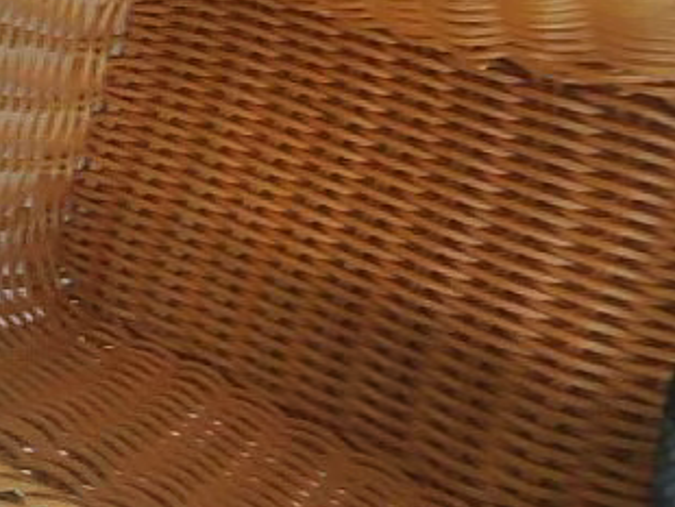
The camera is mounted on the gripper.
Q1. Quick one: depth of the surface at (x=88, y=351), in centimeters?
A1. 36.0 cm

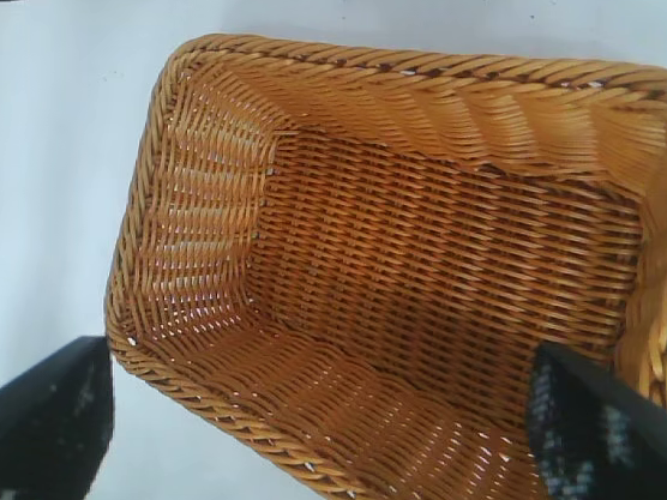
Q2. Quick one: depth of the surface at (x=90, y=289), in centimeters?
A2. 48.8 cm

